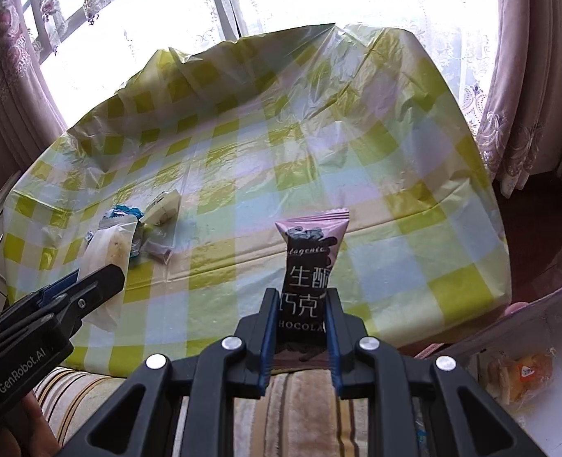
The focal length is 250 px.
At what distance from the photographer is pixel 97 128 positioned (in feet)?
1.72

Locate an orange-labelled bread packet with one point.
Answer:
(520, 374)

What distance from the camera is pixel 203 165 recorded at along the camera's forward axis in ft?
1.33

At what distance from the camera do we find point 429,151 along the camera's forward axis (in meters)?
0.24

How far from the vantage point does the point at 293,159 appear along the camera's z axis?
0.35 metres

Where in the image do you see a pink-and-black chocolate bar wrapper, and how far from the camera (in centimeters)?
[309, 275], 11.0 centimeters

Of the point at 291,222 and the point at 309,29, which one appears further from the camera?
the point at 309,29

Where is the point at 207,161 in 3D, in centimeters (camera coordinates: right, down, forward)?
(-12.8, -11.4, 41.3)

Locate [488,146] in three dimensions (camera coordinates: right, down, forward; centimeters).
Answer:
(81.2, -33.2, 71.3)

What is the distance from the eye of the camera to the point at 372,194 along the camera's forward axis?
270 mm

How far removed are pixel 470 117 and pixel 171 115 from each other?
45.86 inches

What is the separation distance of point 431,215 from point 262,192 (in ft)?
0.67

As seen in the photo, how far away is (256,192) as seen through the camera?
1.062 feet

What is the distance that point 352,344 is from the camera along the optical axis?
0.08 m

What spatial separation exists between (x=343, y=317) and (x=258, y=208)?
0.731 ft

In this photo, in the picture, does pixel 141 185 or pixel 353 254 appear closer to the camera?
pixel 353 254

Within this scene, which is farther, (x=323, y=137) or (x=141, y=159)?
(x=141, y=159)

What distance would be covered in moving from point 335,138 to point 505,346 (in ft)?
1.27

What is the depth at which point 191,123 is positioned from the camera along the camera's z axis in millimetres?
567
